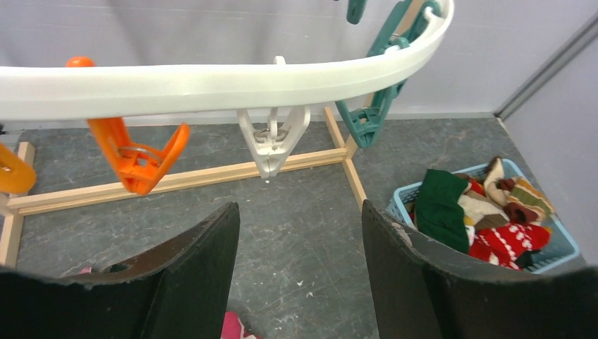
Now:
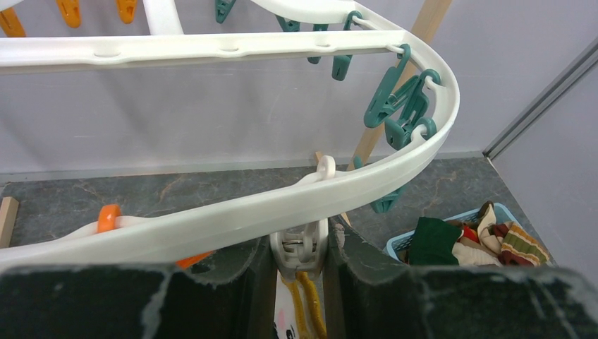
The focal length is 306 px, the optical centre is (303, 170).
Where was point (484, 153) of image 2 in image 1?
[495, 114]
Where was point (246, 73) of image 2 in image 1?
[257, 18]
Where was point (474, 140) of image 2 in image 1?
[485, 100]
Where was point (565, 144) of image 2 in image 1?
[580, 101]
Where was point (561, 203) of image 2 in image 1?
[571, 162]
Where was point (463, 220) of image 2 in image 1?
[471, 175]
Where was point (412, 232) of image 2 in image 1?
[419, 183]
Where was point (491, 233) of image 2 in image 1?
[497, 187]
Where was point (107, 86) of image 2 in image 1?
[117, 28]
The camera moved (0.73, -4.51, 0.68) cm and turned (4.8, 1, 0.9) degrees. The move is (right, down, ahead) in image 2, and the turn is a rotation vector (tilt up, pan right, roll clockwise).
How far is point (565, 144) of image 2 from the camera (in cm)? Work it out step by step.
Match in image 1: (580, 101)
Lens distortion: small
Without the rotation = (580, 101) rotated by (-4.8, -1, -0.9) degrees = (565, 124)
Shift in y = 124 - 144 = -20 px
Pixels from centre = 124 - 170 = -46 px
Depth = (focal length × move down - pixels from centre × move ahead) / shift = (306 × (-4.51) - (-46) × 0.68) / (-20) = (-1380.06 - (-31.28)) / (-20) = -1348.78 / (-20) = 67.4 cm
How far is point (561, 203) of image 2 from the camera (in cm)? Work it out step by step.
Match in image 1: (571, 162)
Lens distortion: small
Without the rotation = (571, 162) rotated by (-4.8, -1, -0.9) degrees = (562, 183)
Shift in y = 183 - 203 = -20 px
Pixels from centre = 183 - 170 = 13 px
Depth = (focal length × move down - pixels from centre × move ahead) / shift = (306 × (-4.51) - 13 × 0.68) / (-20) = (-1380.06 - 8.84) / (-20) = -1388.9 / (-20) = 69.4 cm
